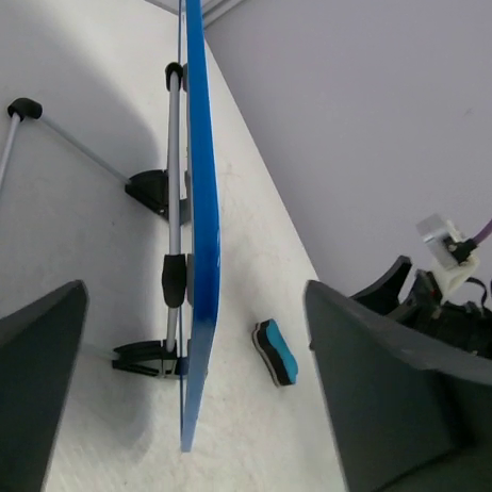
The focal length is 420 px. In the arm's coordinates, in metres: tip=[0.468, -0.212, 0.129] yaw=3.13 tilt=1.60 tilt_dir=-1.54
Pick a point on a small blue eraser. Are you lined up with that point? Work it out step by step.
Small blue eraser: at (267, 340)
Going straight down, the gripper lands at: (5, 372)
Offset right in the picture ≈ 0.262 m
Offset up in the picture ≈ 0.133 m
Picture right, in the arm's axes = (cos(yaw), sin(yaw)) = (cos(3.13), sin(3.13)) = (-1.000, 0.012)
Picture up, in the arm's axes = (-sin(yaw), cos(yaw)) = (-0.012, -1.000)
Move = offset right × picture right + offset up × picture up = 0.262 × (-1.000, 0.012) + 0.133 × (-0.012, -1.000) = (-0.264, -0.130) m
Target = tip + move = (0.468, -0.212) + (-0.264, -0.130) = (0.204, -0.342) m
Distance to move = √((-0.264)² + (-0.130)²) = 0.294 m
Lined up (within 0.02 m)? 0.294 ≥ 0.02, so no
